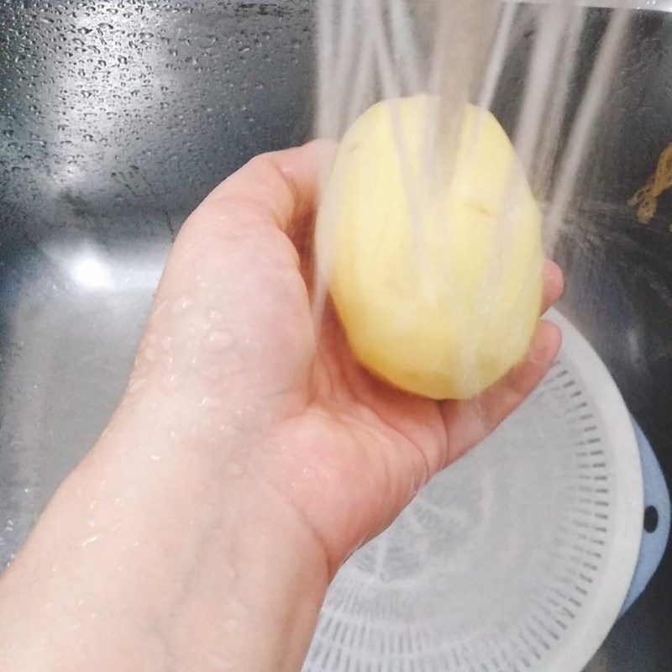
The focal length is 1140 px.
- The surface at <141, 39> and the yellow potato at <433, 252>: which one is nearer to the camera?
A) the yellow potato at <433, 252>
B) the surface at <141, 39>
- A
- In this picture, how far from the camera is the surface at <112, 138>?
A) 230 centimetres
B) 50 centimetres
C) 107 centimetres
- B
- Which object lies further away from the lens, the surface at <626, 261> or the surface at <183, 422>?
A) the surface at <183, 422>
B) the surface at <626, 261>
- B
